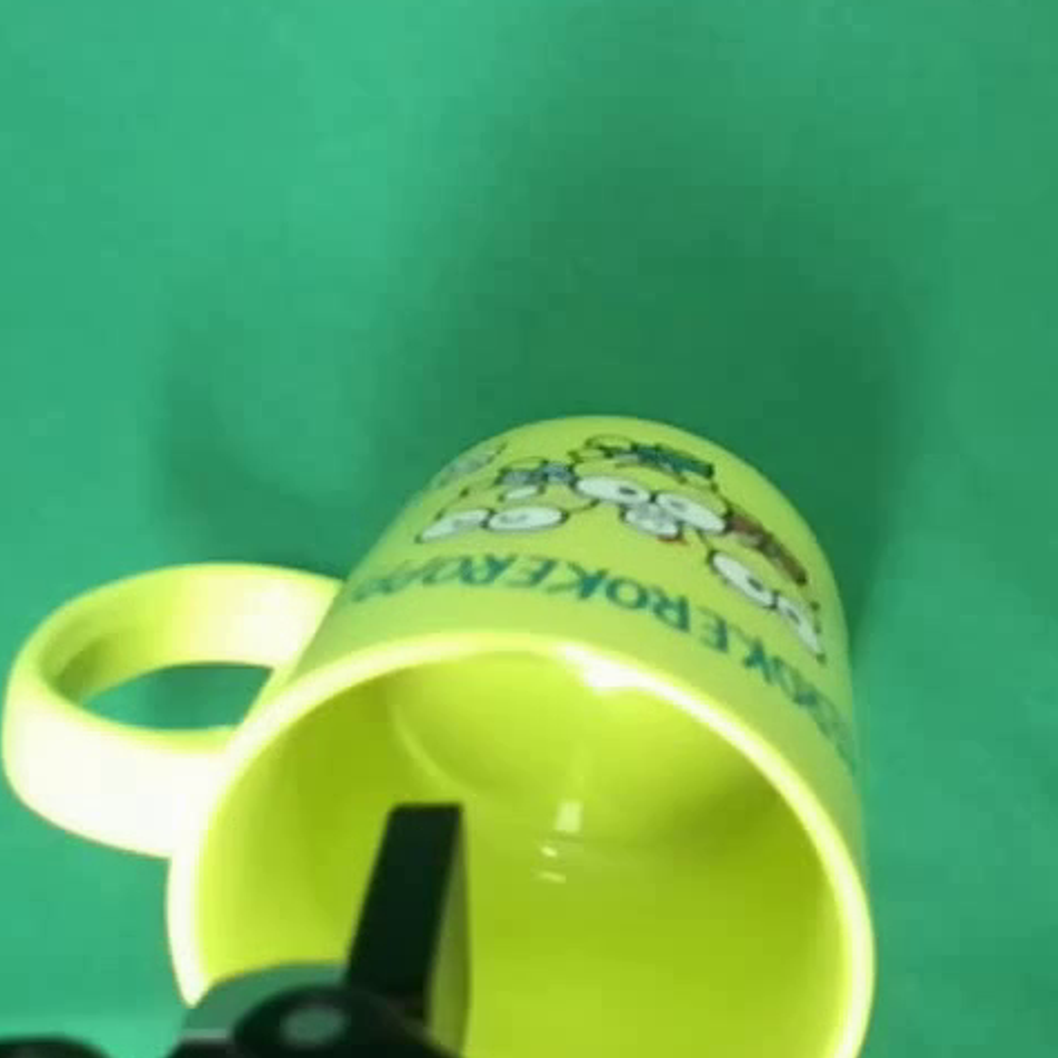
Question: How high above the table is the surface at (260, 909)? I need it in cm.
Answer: 8.0 cm

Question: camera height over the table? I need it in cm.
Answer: 25.8 cm

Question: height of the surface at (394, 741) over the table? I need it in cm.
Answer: 2.2 cm

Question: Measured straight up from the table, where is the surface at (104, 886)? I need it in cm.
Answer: 0.0 cm

